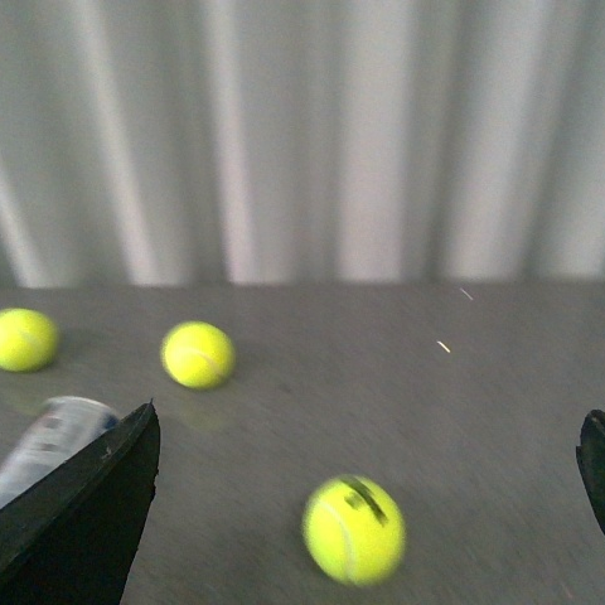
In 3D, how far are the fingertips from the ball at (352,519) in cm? Roughly 25.3 cm
